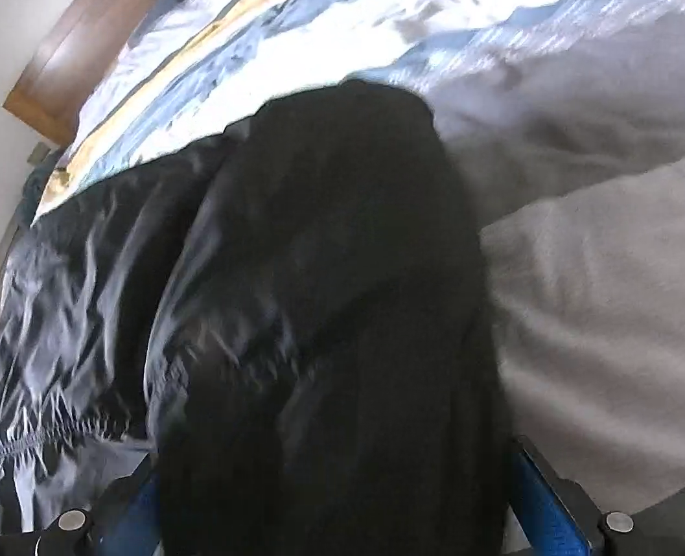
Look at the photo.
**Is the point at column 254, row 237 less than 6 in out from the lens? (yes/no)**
yes

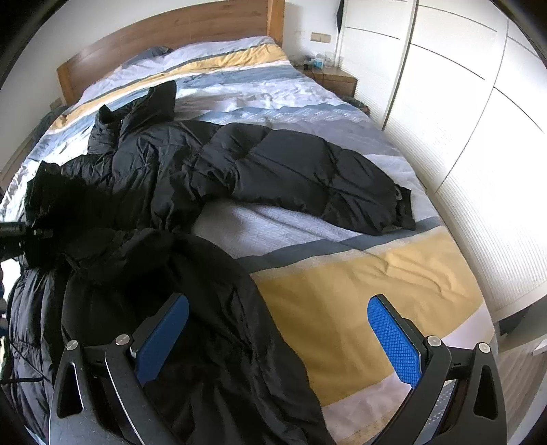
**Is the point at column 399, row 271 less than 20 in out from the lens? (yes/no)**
yes

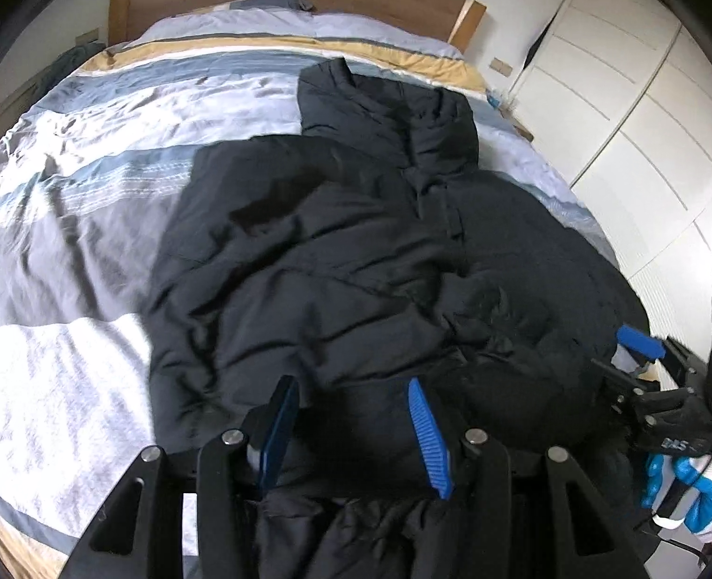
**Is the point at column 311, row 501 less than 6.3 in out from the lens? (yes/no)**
yes

